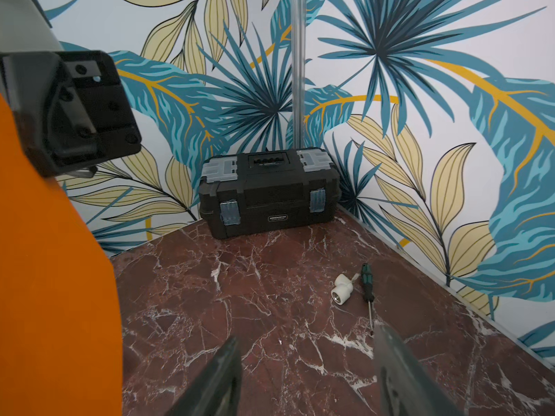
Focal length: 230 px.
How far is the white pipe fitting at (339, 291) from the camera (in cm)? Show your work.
Actual size: about 6.3 cm
Endpoints: (335, 301), (347, 278)
Size in the image = sqrt((347 - 335)^2 + (301 - 278)^2) = 26 px
Depth = focal length * actual size / size in the image = 230 * 6.3 / 26 = 55.7 cm
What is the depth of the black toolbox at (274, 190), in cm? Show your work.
Actual size: about 39.1 cm
Endpoints: (200, 200), (338, 182)
Size in the image = sqrt((338 - 200)^2 + (200 - 182)^2) = 139 px
Depth = focal length * actual size / size in the image = 230 * 39.1 / 139 = 64.7 cm
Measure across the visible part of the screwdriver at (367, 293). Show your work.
Actual size: about 16.5 cm
Endpoints: (365, 263), (372, 334)
Size in the image = sqrt((372 - 365)^2 + (334 - 263)^2) = 71 px
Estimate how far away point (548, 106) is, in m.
0.387
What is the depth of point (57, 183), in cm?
12.0
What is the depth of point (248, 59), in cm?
70.5
